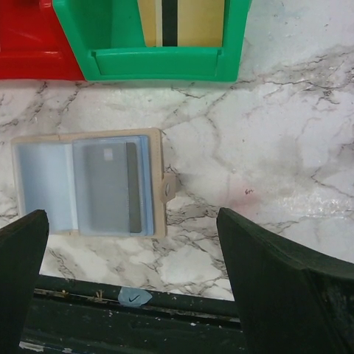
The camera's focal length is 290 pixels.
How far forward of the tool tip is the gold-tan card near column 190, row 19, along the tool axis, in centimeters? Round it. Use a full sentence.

The axial distance from the jaws to the gold-tan card near column 190, row 19 is 16 centimeters.

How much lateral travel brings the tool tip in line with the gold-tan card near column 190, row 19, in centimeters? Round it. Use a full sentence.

The side-to-side move that centers the gripper on the gold-tan card near column 190, row 19 is 4 centimeters to the right.

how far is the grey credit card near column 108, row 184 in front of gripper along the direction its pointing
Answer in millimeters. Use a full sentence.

Projected onto the approach axis, the distance from the fingertips to the grey credit card near column 108, row 184 comes to 92 millimeters.

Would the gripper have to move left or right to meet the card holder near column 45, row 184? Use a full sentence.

To grasp the card holder near column 45, row 184, the jaws have to slide left.

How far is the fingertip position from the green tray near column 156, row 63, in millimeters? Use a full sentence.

From the end effector fingertips to the green tray near column 156, row 63 it is 121 millimeters.

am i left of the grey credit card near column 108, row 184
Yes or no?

No

